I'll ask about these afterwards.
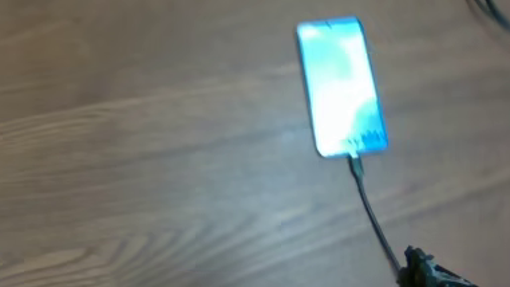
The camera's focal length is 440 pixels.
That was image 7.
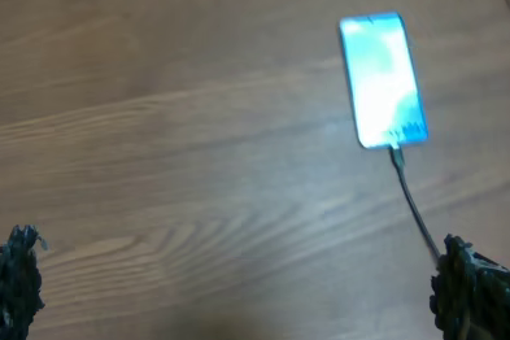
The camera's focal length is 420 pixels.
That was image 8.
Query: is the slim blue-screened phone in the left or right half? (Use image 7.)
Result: right
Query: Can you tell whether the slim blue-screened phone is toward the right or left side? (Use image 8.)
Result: right
